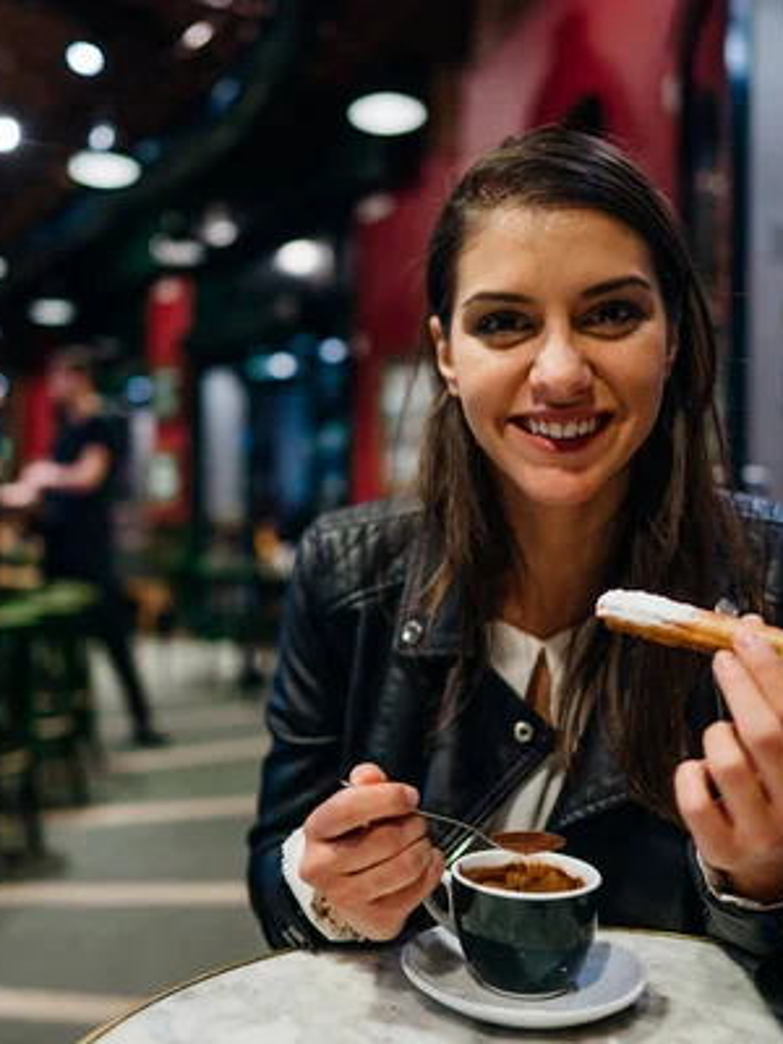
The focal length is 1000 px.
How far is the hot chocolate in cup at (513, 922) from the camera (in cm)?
77.7
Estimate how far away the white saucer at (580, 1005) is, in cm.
80.6
